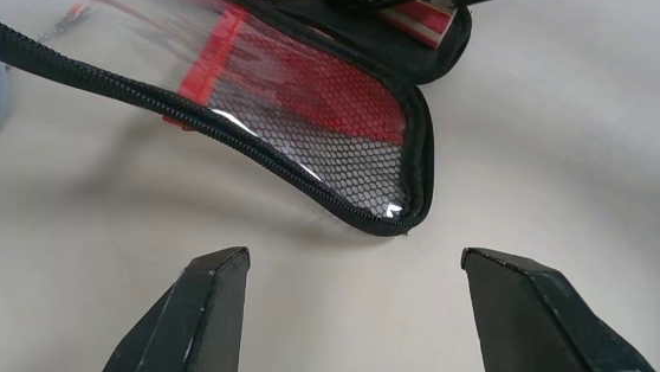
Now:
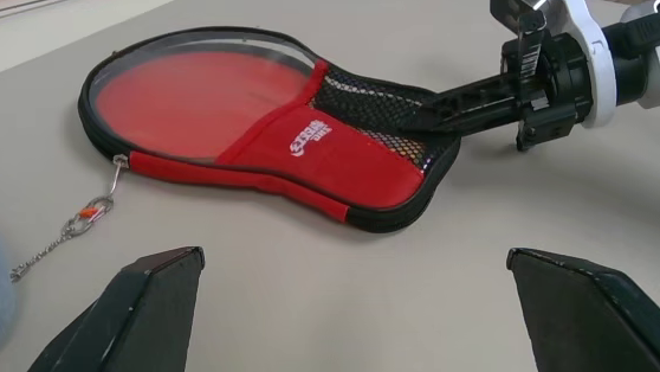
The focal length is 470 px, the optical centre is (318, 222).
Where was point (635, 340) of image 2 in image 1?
on the gripper
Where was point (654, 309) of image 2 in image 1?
on the gripper
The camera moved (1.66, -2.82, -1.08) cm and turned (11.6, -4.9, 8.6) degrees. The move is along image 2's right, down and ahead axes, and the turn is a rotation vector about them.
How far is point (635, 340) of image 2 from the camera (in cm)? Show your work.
Same point in image 1: it moves with the camera, so can't triangulate
Estimated depth ~ 6.5 cm
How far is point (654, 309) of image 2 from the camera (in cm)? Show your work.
Same point in image 1: it moves with the camera, so can't triangulate
Estimated depth ~ 6.9 cm
